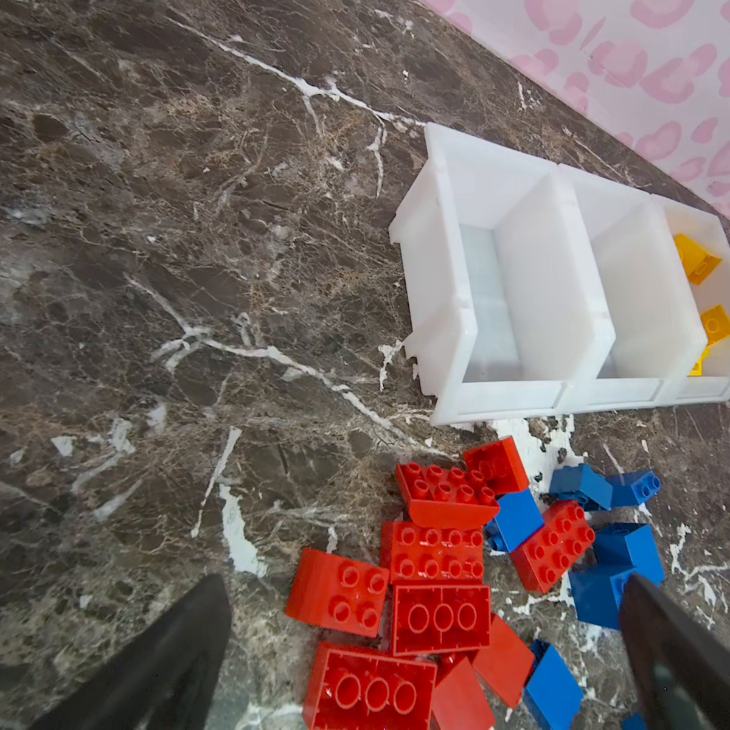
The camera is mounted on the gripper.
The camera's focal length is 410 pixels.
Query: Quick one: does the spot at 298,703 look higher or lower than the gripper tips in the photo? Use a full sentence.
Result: The spot at 298,703 is lower in the photo.
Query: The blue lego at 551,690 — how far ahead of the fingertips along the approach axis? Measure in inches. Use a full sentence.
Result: Measured along the approach axis, the fingertips are short of the blue lego at 551,690 by 3.2 inches.
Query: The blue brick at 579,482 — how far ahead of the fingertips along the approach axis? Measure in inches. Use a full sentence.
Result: Measured along the approach axis, the fingertips are short of the blue brick at 579,482 by 6.7 inches.
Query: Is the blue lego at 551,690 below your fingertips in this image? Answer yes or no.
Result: Yes.
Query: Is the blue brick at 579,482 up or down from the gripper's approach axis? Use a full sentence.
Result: For pointing at the blue brick at 579,482, the required vertical shift in gripper coordinates is down.
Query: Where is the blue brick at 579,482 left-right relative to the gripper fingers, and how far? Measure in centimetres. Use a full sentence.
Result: The lateral offset of the blue brick at 579,482 from the gripper fingertips is 11.6 centimetres to the right.
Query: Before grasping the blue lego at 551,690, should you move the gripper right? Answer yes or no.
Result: Yes
